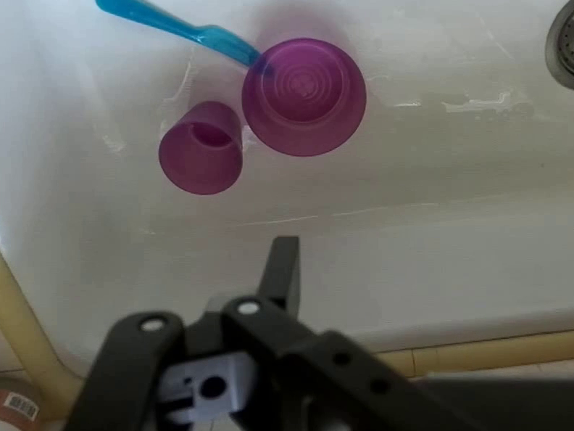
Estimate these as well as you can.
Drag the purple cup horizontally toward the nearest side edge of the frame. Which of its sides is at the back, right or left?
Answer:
Right.
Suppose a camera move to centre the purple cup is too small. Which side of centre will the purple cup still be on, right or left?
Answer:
Left.
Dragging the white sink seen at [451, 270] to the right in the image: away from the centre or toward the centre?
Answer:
Away from the centre.
